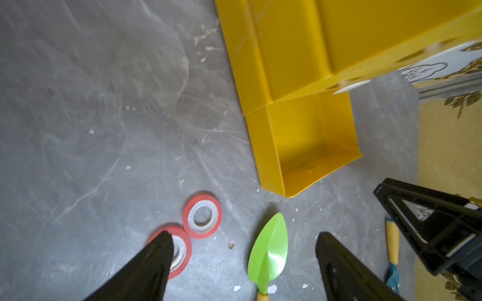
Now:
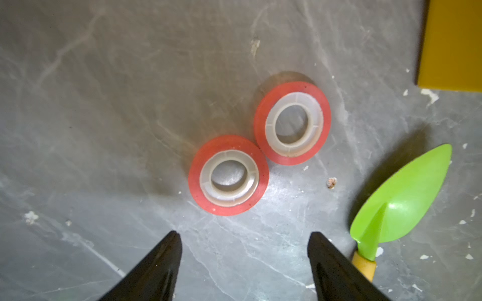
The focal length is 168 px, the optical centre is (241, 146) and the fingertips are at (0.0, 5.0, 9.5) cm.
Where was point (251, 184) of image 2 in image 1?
[181, 255]
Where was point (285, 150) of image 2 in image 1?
[200, 230]
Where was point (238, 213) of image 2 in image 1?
[174, 278]
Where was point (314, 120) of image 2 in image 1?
[214, 211]
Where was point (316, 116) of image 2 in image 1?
[214, 209]
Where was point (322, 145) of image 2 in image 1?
[219, 223]
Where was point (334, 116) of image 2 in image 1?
[225, 207]
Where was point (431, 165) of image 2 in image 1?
[277, 224]
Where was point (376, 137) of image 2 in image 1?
[250, 213]
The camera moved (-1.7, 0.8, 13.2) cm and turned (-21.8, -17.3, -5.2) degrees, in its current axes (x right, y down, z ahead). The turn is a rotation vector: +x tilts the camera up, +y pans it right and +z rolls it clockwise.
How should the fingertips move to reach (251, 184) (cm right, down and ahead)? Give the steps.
In image 1: (181, 255)
Lens distortion: small
Corrected for the turn = (181, 255) rotated by (21.8, 17.3, 5.2) degrees = (234, 173)
Disparity in x = 234 − 251 = -17 px
Pixels from centre = 234 − 241 = -7 px
Depth = (focal length × move right − pixels from centre × move ahead) ÷ disparity = (168 × (-1.7) − (-7) × 13.2) ÷ (-17) = (-285.6 − (-92.4)) ÷ (-17) = -193.2 ÷ (-17) = 11.4 cm
Right of the camera ≈ 0.6 cm
Down from the camera ≈ 2.4 cm
Offset = (right, down, depth) − fingertips = (0.6, 2.4, 11.4) − (0.0, 5.0, 9.5) = (0.6, -2.6, 1.9) cm
Would closing now pinch that exact spot? no
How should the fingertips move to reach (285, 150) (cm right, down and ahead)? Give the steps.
In image 1: (200, 230)
Lens distortion: small
Corrected for the turn = (200, 230) rotated by (21.8, 17.3, 5.2) degrees = (250, 157)
Disparity in x = 250 − 285 = -35 px
Pixels from centre = 250 − 241 = 9 px
Depth = (focal length × move right − pixels from centre × move ahead) ÷ disparity = (168 × (-1.7) − 9 × 13.2) ÷ (-35) = (-285.6 − 118.8) ÷ (-35) = -404.4 ÷ (-35) = 11.6 cm
Right of the camera = (x − centre x) × depth ÷ focal length = (285 − 241) × 11.6 ÷ 168 = 3.0 cm
Down from the camera = (y − centre y) × depth ÷ focal length = (150 − 146) × 11.6 ÷ 168 = 0.3 cm
Offset = (right, down, depth) − fingertips = (3.0, 0.3, 11.6) − (0.0, 5.0, 9.5) = (3.0, -4.7, 2.1) cm
Would closing now pinch that exact spot? no
